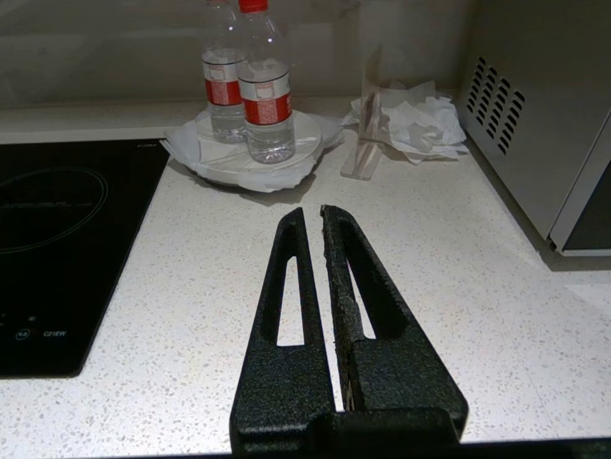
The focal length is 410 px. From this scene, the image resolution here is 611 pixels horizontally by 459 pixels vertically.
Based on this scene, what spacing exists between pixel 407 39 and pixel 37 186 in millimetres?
610

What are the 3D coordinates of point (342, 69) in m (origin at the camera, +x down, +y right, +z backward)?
(-0.269, 0.060, -0.693)

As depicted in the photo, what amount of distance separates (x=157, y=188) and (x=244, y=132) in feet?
0.496

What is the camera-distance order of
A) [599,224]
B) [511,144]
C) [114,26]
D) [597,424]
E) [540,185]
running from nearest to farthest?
[597,424] → [599,224] → [540,185] → [511,144] → [114,26]

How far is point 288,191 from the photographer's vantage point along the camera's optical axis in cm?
56.8

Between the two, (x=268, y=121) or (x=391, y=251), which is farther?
(x=268, y=121)

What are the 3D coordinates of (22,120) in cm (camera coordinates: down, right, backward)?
(-19.4, -50.5, -70.2)

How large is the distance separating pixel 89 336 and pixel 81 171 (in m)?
0.318

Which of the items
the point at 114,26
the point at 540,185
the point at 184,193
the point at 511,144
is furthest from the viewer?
the point at 114,26

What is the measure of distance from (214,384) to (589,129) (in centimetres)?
41.4

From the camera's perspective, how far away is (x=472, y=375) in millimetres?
360

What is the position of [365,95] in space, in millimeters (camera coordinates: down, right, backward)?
(-180, 79, -557)

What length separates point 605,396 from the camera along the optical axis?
0.346 metres

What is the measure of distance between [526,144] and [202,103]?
507 mm

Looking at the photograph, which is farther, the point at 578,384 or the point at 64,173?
the point at 64,173

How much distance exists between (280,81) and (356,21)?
0.766 ft

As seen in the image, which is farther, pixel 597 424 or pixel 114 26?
pixel 114 26

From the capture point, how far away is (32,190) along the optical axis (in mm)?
563

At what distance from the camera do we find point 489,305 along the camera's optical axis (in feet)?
1.375

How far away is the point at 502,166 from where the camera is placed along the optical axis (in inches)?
21.21

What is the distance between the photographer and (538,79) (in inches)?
18.17

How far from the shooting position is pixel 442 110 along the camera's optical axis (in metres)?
0.661

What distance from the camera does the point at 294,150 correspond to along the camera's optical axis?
0.583m
